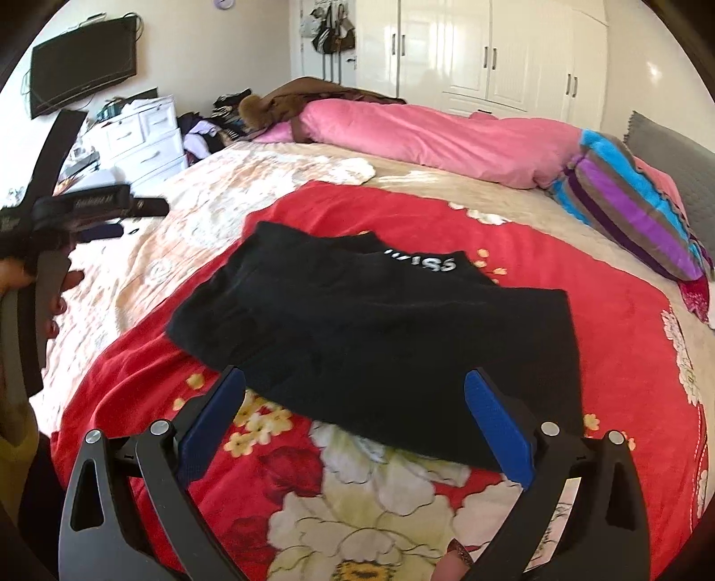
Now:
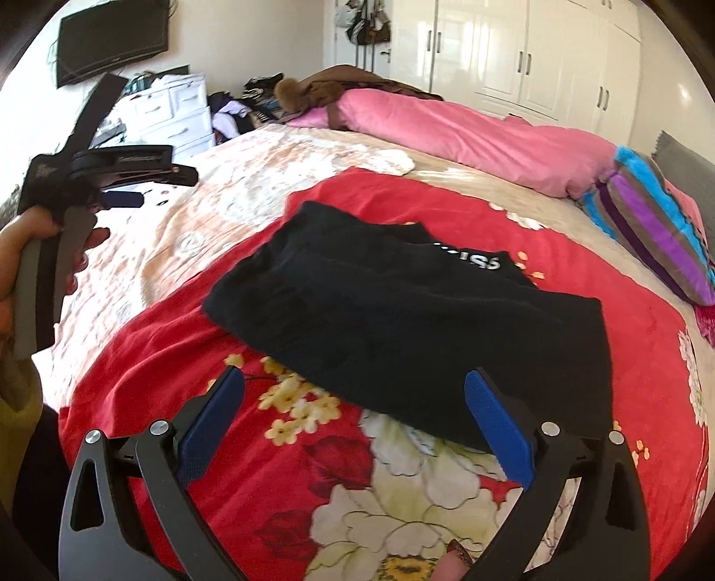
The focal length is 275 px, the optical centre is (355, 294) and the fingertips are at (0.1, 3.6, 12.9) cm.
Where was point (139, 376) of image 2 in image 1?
[114, 400]
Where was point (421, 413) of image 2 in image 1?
[377, 422]
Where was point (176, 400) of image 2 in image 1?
[148, 418]
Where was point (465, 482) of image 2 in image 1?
[418, 489]
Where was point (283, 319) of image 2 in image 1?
[235, 339]
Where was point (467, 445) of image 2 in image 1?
[423, 452]
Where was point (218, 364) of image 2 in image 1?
[181, 384]
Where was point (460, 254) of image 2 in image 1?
[412, 260]
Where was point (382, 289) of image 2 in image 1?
[328, 303]
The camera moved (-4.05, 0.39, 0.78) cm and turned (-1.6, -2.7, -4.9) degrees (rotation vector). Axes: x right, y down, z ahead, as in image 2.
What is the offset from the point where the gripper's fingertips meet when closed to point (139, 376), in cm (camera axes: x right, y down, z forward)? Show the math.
Match in image 1: (114, 400)
Lens distortion: too large to triangulate
Estimated depth ≈ 18.2 cm
Right of the camera ≈ -19.4 cm
Down from the camera ≈ 7.4 cm
From the fingertips = (right, down, depth) - fingertips = (-19.4, 7.4, 18.2) - (0.1, 3.6, 12.9) = (-19.5, 3.8, 5.3) cm
Between the fingers? no
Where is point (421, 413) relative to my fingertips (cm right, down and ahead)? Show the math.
Match in image 1: (377, 422)
Lens distortion: too large to triangulate
Estimated depth ≈ 19.2 cm
Right of the camera ≈ 5.1 cm
Down from the camera ≈ 9.1 cm
From the fingertips = (right, down, depth) - fingertips = (5.1, 9.1, 19.2) - (0.1, 3.6, 12.9) = (5.0, 5.5, 6.3) cm
Between the fingers? no
